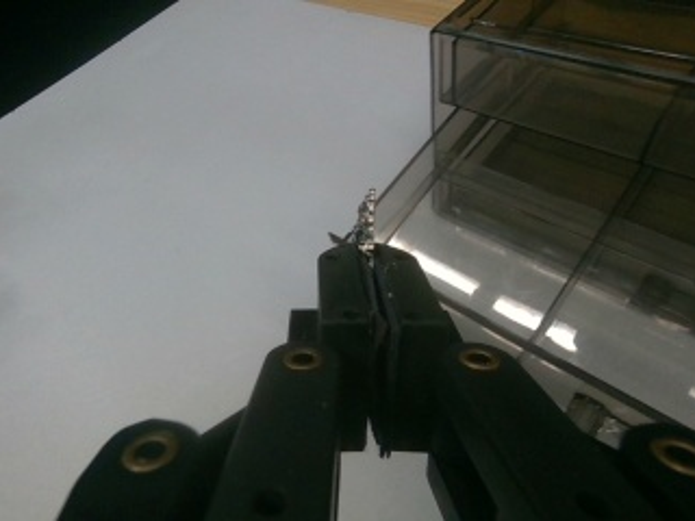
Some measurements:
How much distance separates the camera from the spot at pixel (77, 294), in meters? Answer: 0.266 m
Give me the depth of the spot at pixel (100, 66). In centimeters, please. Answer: 43.8 cm
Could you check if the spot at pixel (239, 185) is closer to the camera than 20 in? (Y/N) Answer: Y
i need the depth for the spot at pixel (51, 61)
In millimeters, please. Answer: 498 mm
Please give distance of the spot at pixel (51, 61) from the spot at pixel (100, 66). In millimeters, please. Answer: 113 mm
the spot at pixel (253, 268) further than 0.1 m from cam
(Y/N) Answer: Y
